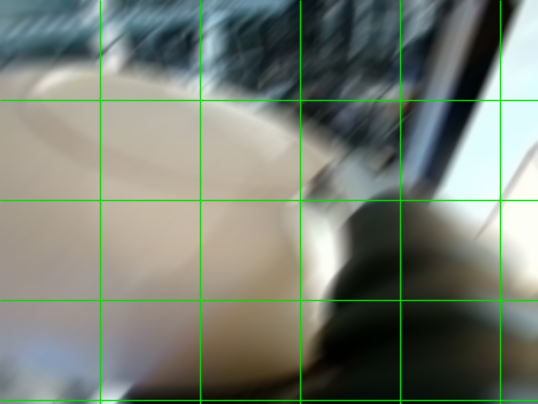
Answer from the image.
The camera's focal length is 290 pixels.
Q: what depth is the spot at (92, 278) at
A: around 7.1 cm
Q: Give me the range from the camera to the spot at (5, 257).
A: around 6.9 cm
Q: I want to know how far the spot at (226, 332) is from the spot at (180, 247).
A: around 2.6 cm
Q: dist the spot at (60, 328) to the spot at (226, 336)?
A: around 3.8 cm
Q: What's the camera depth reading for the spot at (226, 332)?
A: around 7.2 cm
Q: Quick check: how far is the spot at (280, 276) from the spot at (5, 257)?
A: around 6.9 cm
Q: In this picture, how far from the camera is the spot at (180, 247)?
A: around 8.0 cm
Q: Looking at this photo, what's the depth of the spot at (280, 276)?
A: around 8.4 cm
